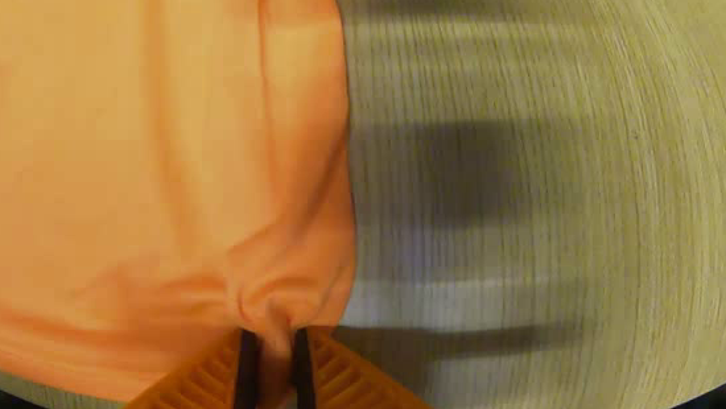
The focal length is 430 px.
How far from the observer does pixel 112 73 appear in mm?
163

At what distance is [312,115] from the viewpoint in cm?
15.9

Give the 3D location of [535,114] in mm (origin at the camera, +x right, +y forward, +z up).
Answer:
(71, 158, 38)

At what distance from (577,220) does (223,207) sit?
13.9cm

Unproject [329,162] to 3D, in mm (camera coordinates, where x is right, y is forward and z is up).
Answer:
(-13, 159, 18)

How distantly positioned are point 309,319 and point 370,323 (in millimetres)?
23

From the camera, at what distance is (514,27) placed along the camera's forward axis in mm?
162

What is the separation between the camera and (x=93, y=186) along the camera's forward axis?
6.26 inches

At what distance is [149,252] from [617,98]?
8.36 inches

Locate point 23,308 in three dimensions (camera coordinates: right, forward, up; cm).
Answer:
(-16.1, 15.3, -6.5)

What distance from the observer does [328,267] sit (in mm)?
156

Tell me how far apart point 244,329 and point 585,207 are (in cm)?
14.0

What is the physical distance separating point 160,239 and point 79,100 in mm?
91

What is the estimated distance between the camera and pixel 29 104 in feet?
0.537

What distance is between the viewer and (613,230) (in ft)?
0.497

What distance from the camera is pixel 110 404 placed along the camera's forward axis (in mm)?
154

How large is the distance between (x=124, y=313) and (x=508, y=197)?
0.534ft

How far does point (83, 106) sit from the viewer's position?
16.3 centimetres
